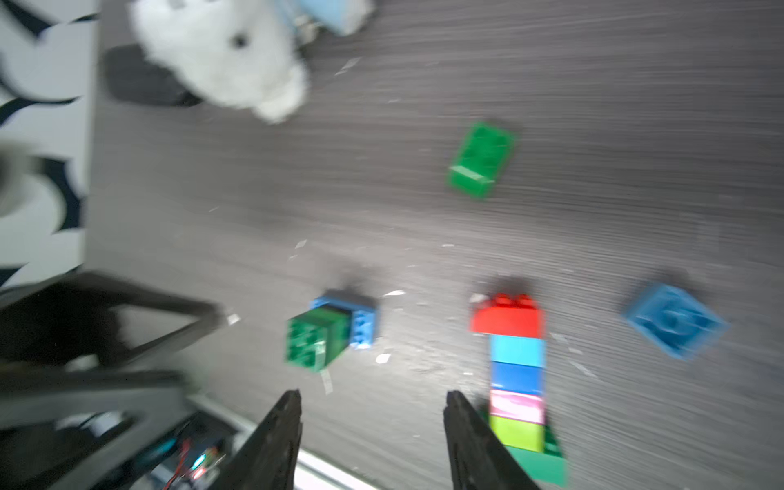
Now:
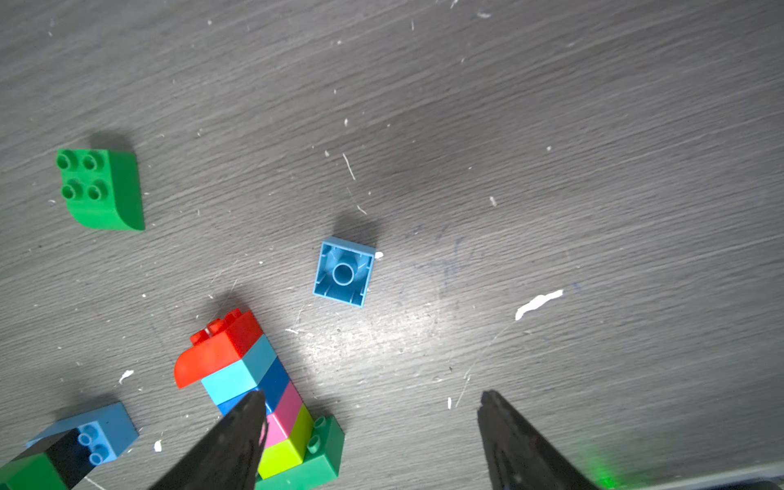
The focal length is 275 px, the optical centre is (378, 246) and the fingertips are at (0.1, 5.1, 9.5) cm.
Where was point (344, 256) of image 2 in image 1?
[680, 308]
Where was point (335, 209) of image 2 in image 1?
[665, 262]
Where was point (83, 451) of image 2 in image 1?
[348, 329]
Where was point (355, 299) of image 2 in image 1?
[672, 349]
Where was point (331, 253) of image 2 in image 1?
[675, 299]
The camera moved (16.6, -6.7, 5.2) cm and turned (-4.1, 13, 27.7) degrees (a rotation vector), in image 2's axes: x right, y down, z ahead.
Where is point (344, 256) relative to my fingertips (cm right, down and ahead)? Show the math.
Same point in image 1: (680, 308)
Lens distortion: small
With the camera's turn undone = (680, 308) rotated by (4.1, -13, -27.7) degrees = (562, 172)
Parallax in x = 562 - 344 = 218 px
Pixels from centre = 562 - 378 = 184 px
Depth = (focal length × move right - pixels from centre × move ahead) / parallax = (275 × 16.6 - 184 × 5.2) / 218 = (4565 - 956.8) / 218 = 3608.2 / 218 = 16.6 cm
Right of the camera = (x - centre x) × depth / focal length = (344 - 378) × 16.6 / 275 = -2.1 cm
Down from the camera = (y - centre y) × depth / focal length = (256 - 246) × 16.6 / 275 = 0.6 cm
Offset = (right, down, depth) - fingertips = (-2.1, 0.6, 16.6) - (0.1, 5.1, 9.5) = (-2.2, -4.5, 7.1) cm
Between the fingers? no
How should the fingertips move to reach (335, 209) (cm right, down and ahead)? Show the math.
Same point in image 1: (665, 262)
Lens distortion: small
With the camera's turn undone = (665, 262) rotated by (4.1, -13, -27.7) degrees = (538, 141)
Parallax in x = 538 - 335 = 203 px
Pixels from centre = 538 - 378 = 160 px
Depth = (focal length × move right - pixels from centre × move ahead) / parallax = (275 × 16.6 - 160 × 5.2) / 203 = (4565 - 832) / 203 = 3733 / 203 = 18.4 cm
Right of the camera = (x - centre x) × depth / focal length = (335 - 378) × 18.4 / 275 = -2.9 cm
Down from the camera = (y - centre y) × depth / focal length = (209 - 246) × 18.4 / 275 = -2.5 cm
Offset = (right, down, depth) - fingertips = (-2.9, -2.5, 18.4) - (0.1, 5.1, 9.5) = (-3.0, -7.6, 8.9) cm
Between the fingers? no
